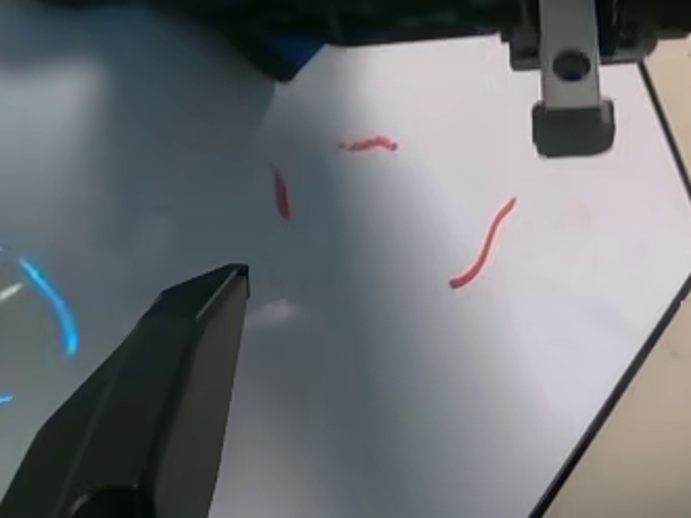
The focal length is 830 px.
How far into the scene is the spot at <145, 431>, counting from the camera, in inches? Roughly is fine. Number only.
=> 3
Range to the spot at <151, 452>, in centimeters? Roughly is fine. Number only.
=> 8
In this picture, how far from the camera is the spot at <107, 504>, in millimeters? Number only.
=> 80
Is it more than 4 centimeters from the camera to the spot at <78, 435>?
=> Yes.
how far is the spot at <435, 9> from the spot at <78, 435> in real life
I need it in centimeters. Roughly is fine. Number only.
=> 11
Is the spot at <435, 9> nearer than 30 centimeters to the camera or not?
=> Yes.
